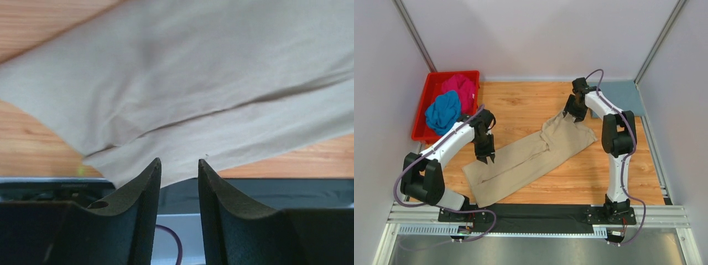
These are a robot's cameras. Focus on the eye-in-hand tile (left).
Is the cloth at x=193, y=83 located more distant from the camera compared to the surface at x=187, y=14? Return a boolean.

True

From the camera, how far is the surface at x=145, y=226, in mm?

81 millimetres.

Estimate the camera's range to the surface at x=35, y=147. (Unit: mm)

238 millimetres.

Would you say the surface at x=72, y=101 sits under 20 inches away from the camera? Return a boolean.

True

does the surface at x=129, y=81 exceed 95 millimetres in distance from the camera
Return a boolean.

True

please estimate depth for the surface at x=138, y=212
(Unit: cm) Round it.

7 centimetres.

